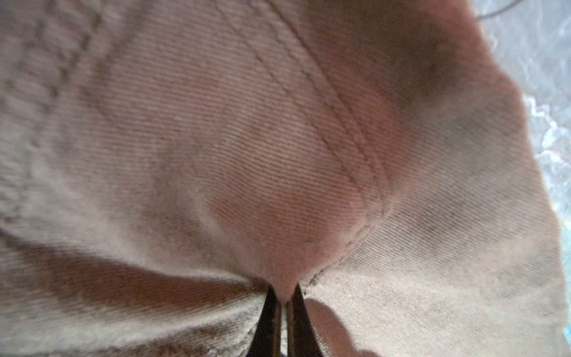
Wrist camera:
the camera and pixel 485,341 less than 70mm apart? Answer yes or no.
no
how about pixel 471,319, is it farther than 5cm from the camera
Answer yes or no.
yes
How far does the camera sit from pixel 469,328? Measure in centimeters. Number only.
12.7
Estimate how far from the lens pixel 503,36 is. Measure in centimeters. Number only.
8.0
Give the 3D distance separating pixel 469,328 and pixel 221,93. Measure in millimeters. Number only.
189
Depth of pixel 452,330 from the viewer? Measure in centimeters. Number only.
12.7
